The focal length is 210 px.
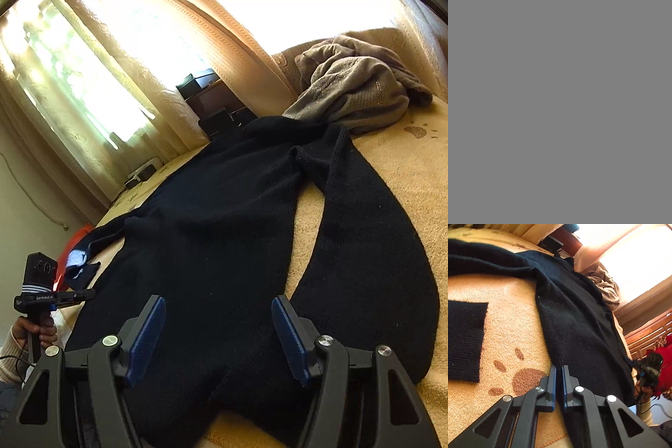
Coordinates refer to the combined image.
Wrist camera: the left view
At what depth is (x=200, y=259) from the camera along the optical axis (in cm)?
22.3

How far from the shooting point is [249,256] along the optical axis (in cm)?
19.0

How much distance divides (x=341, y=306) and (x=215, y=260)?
131 mm

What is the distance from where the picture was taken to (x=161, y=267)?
25.1 centimetres

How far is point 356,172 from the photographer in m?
0.17

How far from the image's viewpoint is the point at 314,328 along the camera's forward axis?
0.08 meters

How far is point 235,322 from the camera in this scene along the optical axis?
14.8cm

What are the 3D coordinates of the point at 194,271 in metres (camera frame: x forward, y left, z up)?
(0.215, 0.030, -0.049)

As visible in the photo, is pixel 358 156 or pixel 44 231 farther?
pixel 44 231

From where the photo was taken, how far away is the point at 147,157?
82.6cm

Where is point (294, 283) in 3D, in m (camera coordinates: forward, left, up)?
(0.149, -0.053, -0.044)

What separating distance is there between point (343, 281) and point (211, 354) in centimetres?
10.7

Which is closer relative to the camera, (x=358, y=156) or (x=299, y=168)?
(x=358, y=156)

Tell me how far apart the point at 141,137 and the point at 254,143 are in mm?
571

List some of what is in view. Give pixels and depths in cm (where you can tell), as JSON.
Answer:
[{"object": "tan bedspread", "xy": [440, 193]}, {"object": "black sweater", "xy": [216, 249], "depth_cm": 22.2}, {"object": "crumpled grey garment", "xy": [354, 89], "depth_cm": 21.7}]

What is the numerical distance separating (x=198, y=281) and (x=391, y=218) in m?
0.18

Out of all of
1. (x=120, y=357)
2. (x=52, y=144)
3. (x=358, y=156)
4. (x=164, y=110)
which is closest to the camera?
(x=120, y=357)

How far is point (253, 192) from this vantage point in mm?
260
